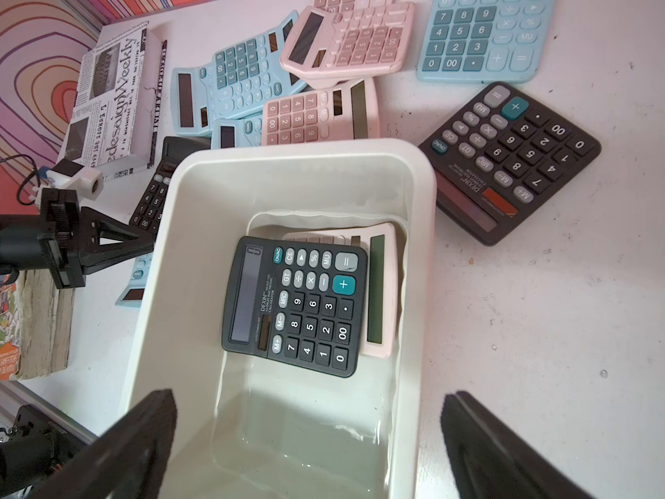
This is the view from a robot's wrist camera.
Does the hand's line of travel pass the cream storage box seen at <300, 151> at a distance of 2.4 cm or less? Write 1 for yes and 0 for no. 0
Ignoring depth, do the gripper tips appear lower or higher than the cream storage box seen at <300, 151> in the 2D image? lower
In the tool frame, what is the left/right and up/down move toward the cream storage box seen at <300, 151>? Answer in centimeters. 1.2 to the left / 5.5 up
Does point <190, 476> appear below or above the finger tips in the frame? below
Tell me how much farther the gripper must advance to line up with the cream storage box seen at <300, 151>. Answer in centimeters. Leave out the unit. 15.2
